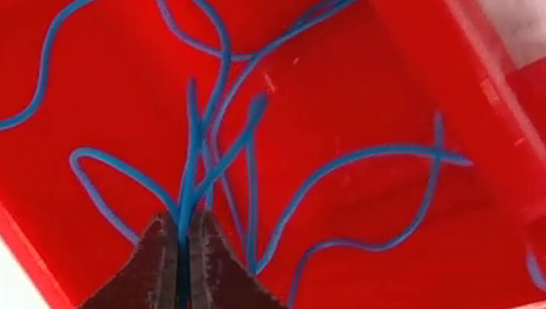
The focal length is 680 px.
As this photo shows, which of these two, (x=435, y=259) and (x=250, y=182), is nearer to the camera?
(x=435, y=259)

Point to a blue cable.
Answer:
[215, 96]

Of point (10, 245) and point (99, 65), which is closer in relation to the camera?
point (10, 245)

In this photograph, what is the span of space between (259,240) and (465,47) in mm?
131

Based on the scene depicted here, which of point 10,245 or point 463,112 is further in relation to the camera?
point 10,245

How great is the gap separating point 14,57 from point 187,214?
2.87 inches

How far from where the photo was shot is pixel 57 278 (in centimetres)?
16.1

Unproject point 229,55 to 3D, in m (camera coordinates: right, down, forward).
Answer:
(-0.014, -0.030, 0.203)

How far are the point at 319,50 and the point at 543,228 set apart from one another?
95 millimetres

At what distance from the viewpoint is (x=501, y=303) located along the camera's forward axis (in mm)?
168

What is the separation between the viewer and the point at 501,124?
4.36 inches

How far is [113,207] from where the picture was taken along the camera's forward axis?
0.183m

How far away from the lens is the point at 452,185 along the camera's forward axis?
0.650 ft

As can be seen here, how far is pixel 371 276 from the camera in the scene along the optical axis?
20.0cm

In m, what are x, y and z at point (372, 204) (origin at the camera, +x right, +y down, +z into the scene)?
(0.029, 0.015, 0.210)

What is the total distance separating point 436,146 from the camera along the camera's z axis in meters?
0.196

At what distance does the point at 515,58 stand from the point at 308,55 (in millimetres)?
54

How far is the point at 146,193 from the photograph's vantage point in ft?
0.637
